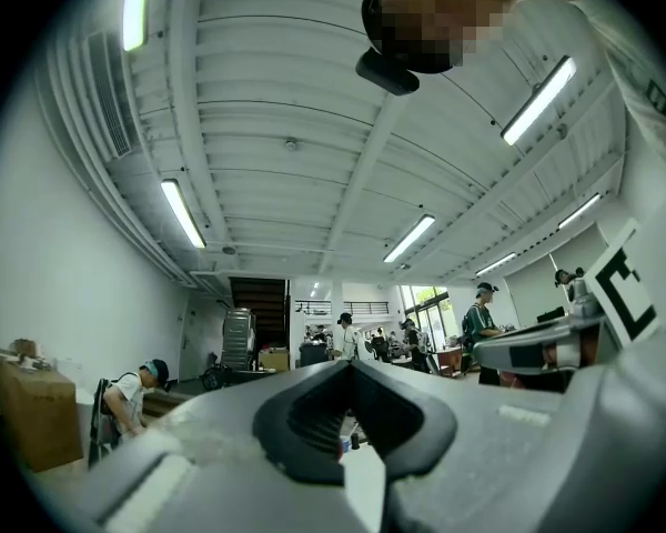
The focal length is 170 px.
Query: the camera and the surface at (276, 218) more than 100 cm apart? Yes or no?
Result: yes
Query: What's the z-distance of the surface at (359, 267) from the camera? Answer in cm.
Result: 364.1 cm
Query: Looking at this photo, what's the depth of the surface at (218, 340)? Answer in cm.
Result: 384.3 cm
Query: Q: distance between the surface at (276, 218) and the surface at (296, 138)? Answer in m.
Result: 1.127 m
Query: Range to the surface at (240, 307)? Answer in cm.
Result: 359.8 cm
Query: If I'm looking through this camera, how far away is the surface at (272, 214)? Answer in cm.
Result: 217.8 cm
